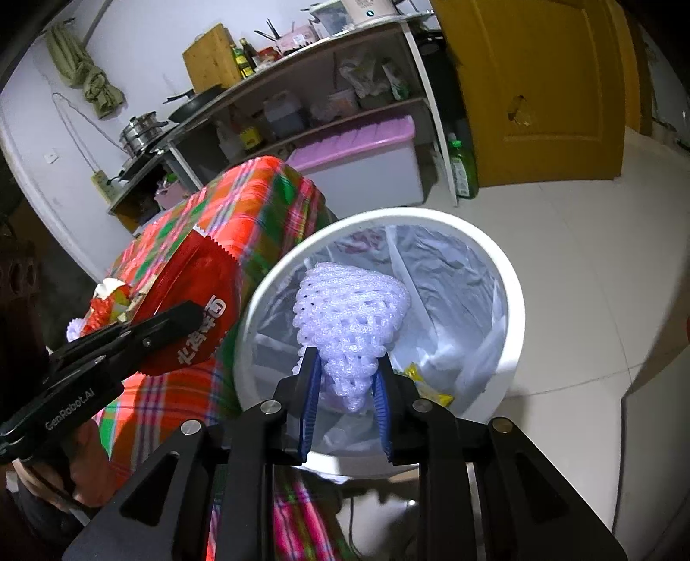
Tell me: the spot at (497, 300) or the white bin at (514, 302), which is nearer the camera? The white bin at (514, 302).
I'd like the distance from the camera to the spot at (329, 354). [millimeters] ~109 mm.
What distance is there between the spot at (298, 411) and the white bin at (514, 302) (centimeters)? ~14.8 cm.
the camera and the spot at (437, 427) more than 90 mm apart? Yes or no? No.
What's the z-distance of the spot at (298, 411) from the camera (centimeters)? ~7.7 cm.
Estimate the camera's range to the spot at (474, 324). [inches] ~10.4 in.
